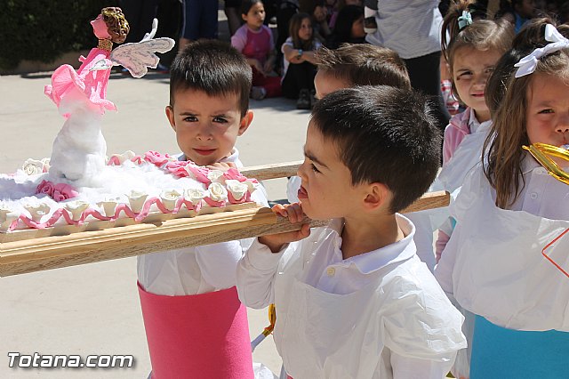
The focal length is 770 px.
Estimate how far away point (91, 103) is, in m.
1.590
